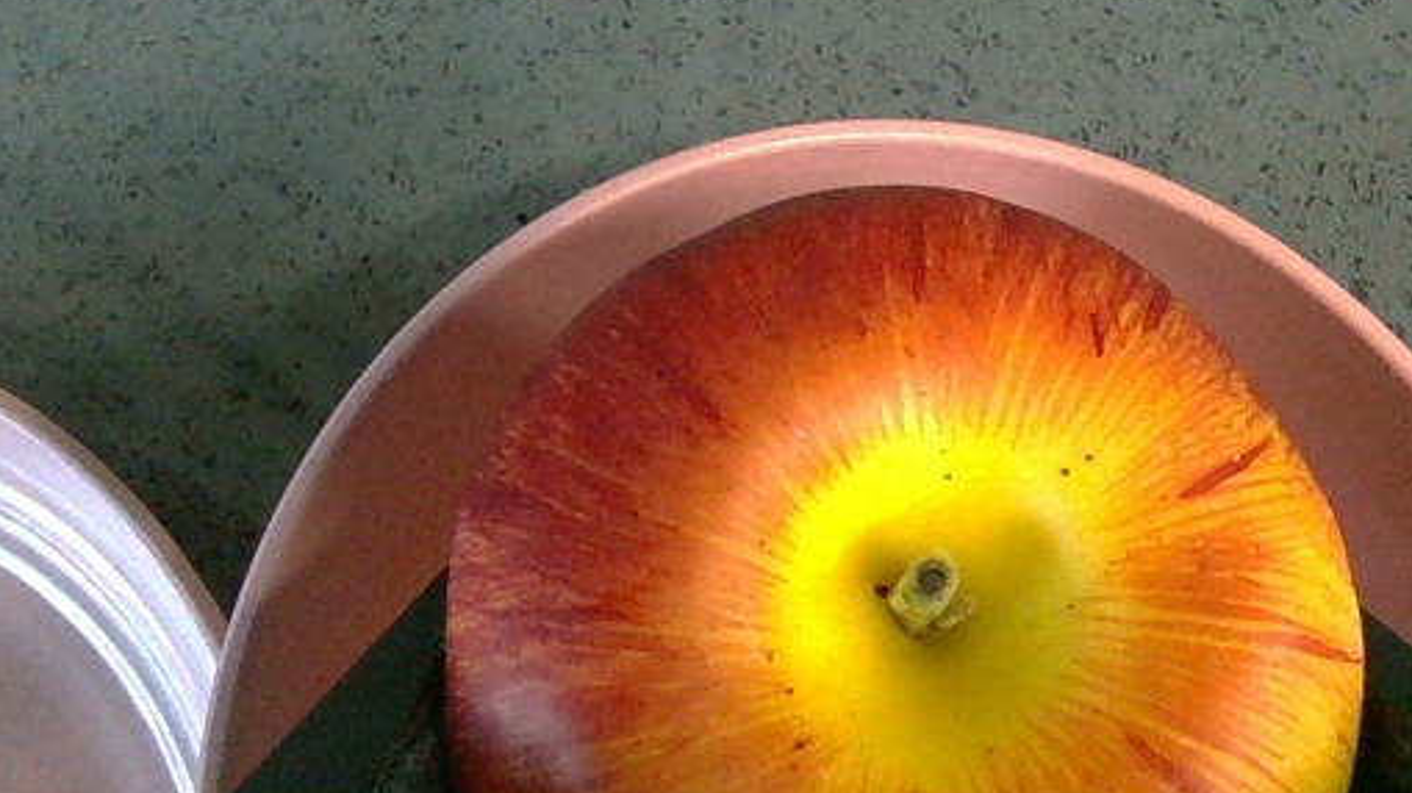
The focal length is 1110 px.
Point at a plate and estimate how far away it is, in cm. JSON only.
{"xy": [42, 633], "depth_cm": 14.8}
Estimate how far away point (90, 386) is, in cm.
16.8
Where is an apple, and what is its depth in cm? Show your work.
Pixel: (905, 611)
Endpoints: (450, 582), (1349, 582)
Apparent span = 1349 - 450 = 899 px
Actual span ≈ 6.1 cm
Depth = focal length × actual span / apparent span = 1110 × 6.1 / 899 = 7.5 cm
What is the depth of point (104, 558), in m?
0.14
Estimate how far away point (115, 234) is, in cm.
18.0
